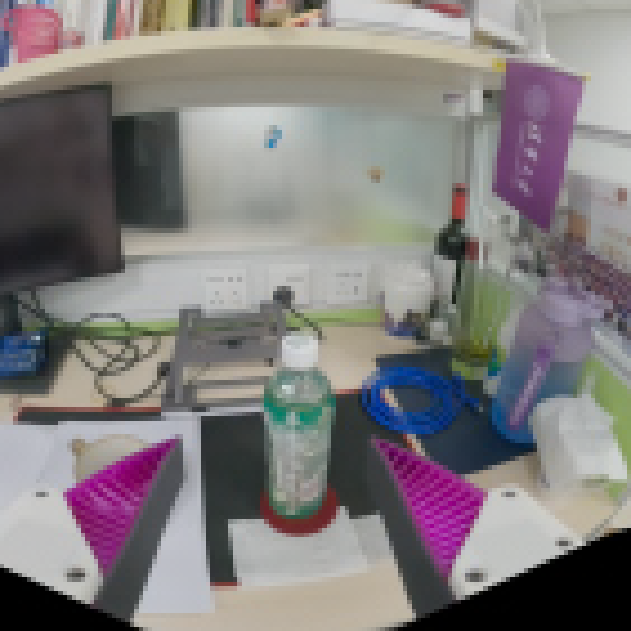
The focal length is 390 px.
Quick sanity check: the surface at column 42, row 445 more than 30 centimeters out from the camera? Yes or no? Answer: Yes
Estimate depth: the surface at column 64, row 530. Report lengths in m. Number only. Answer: 0.072
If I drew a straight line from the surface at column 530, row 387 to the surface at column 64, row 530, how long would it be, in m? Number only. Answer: 0.470
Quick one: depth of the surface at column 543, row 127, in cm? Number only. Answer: 36.5
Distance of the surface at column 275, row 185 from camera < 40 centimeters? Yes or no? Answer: No
